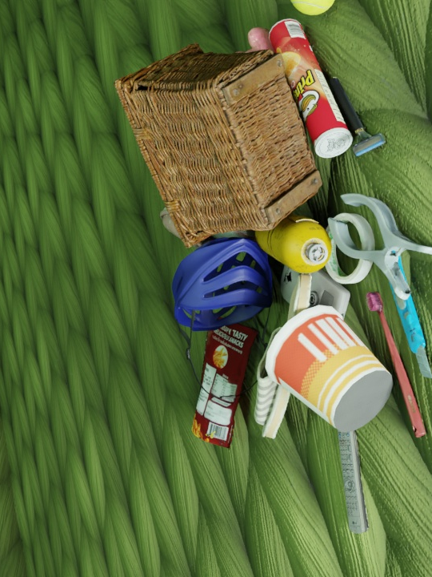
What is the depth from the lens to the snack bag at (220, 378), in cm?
124.4
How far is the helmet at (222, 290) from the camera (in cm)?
111.5
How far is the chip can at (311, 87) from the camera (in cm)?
100.9
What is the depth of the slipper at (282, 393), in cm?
102.9
